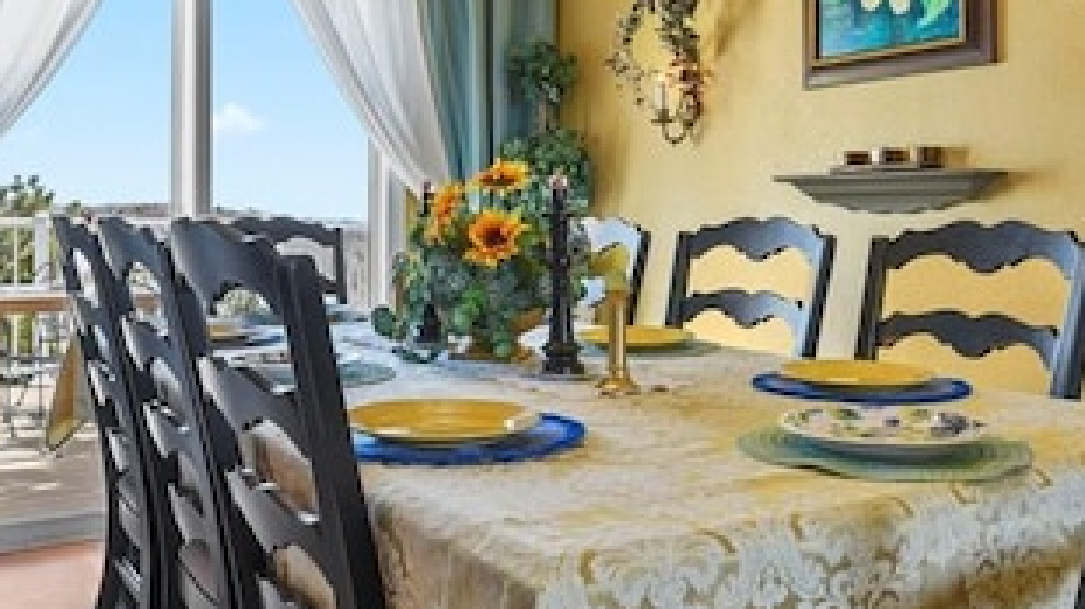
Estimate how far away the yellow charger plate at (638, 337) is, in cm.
226.8
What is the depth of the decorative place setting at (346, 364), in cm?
199.5
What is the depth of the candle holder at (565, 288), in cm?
195.9
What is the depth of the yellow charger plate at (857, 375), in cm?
184.5
